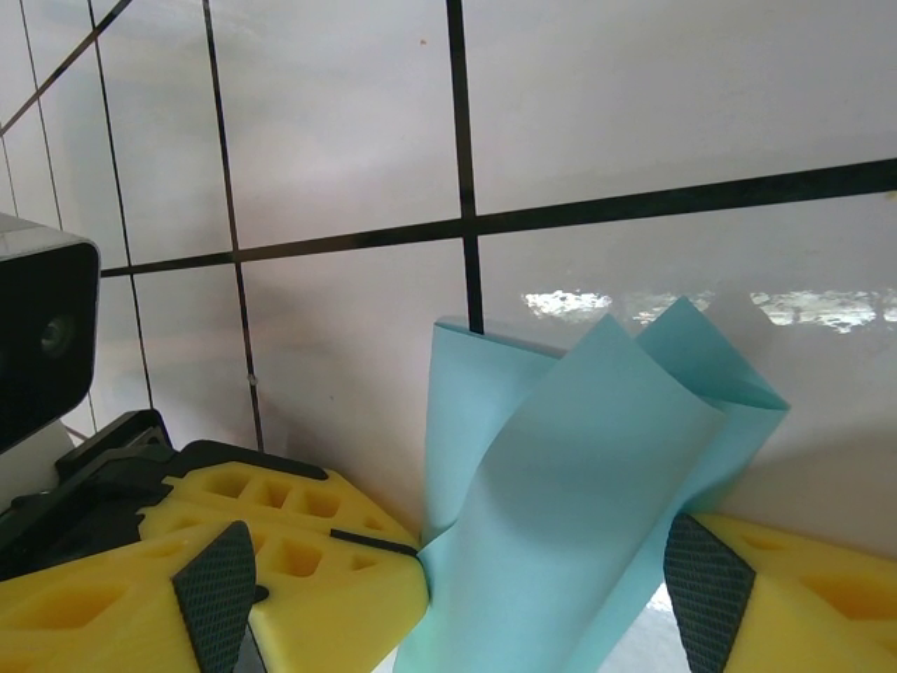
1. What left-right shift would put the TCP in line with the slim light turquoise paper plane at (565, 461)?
My estimate is 17 millimeters right.
